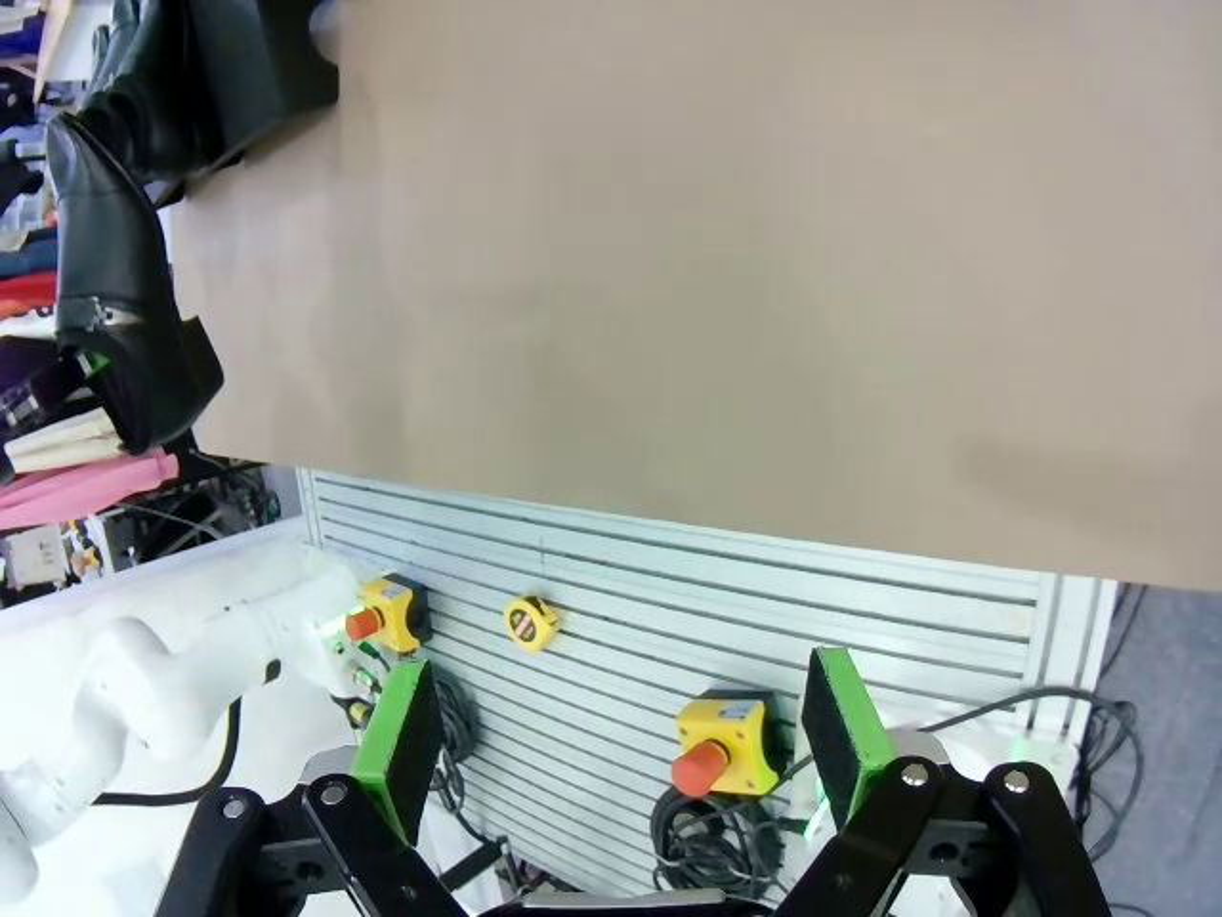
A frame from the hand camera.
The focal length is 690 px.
Q: Reading across the image the way English is read, which one comes earlier, the yellow tape measure or the shoe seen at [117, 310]?
A: the shoe
Q: If we want the shoe and the yellow tape measure less likely to touch, which way should the shoe be nudged sideways in the picture, left or right?
A: left
Q: If a cord tied at the lens exactly reached the shoe, would it be too short for the yellow tape measure?
A: yes
Q: Suppose a person claims the yellow tape measure is closer to the lens than the shoe. Is that person right or wrong?
A: wrong
